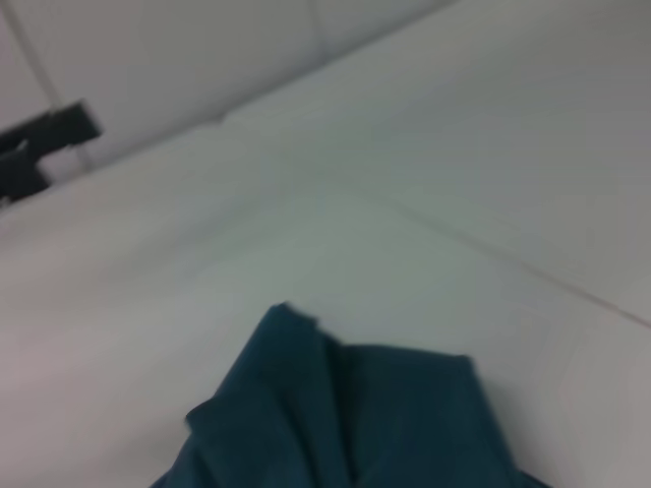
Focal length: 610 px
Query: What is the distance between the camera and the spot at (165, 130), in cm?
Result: 84.3
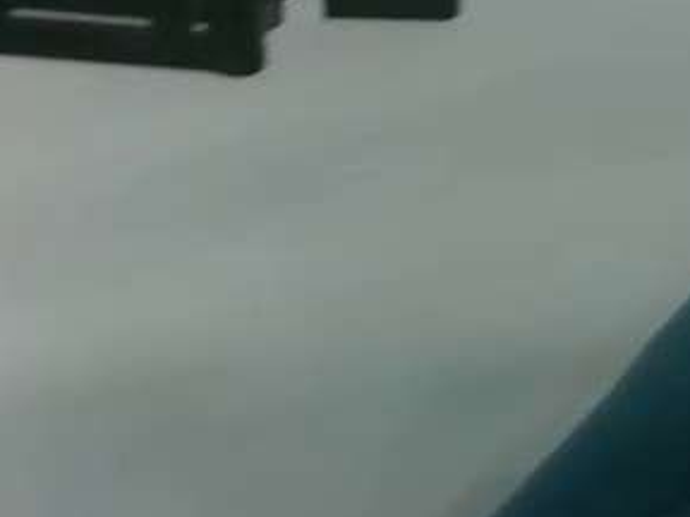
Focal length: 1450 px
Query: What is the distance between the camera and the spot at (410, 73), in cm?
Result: 38.6
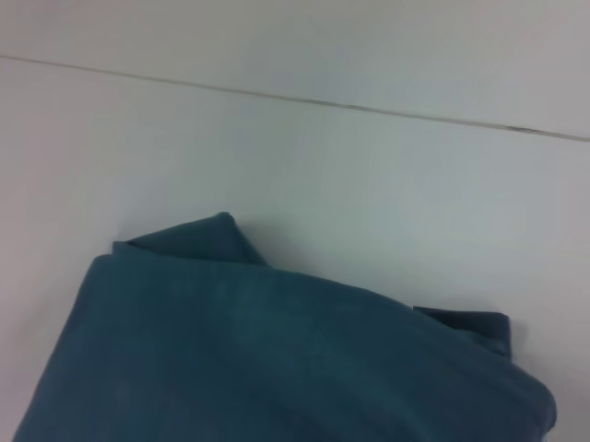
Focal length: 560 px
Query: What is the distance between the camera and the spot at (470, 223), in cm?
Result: 33.1
